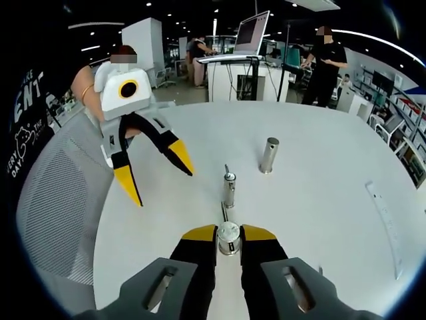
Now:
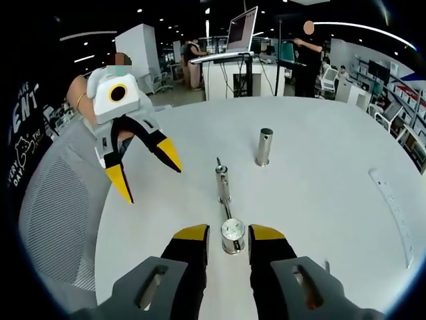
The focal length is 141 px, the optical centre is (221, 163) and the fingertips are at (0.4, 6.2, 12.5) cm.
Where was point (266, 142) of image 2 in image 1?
[271, 151]
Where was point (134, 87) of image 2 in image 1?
[145, 83]
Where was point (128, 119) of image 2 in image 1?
[137, 116]
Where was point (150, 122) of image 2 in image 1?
[160, 121]
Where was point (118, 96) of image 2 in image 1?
[128, 92]
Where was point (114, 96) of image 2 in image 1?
[124, 92]
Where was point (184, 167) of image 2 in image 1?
[195, 171]
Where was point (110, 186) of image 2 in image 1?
[112, 182]
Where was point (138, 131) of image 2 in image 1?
[148, 130]
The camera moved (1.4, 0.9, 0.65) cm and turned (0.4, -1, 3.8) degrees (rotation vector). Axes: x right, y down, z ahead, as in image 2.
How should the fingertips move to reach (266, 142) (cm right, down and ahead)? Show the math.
Same point in image 1: (271, 151)
Lens distortion: small
Corrected for the turn = (271, 151) rotated by (-0.4, 1, -3.8) degrees = (273, 149)
Disparity in x = 273 - 266 = 7 px, too small to triangulate
Estimated depth ~ 20.1 cm
Right of the camera ~ 6.6 cm
Down from the camera ~ -3.1 cm
From the fingertips = (right, down, depth) - fingertips = (6.6, -3.1, 20.1) - (0.4, 6.2, 12.5) = (6.2, -9.3, 7.6) cm
If I closed now, would that point be between the fingertips? no
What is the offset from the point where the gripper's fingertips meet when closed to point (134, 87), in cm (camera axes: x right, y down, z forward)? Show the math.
Same point in image 1: (145, 83)
Lens distortion: too large to triangulate
Estimated depth ~ 14.9 cm
Right of the camera ~ -12.3 cm
Down from the camera ~ -10.8 cm
From the fingertips = (right, down, depth) - fingertips = (-12.3, -10.8, 14.9) - (0.4, 6.2, 12.5) = (-12.7, -17.0, 2.4) cm
If I closed now, would that point be between the fingertips? no
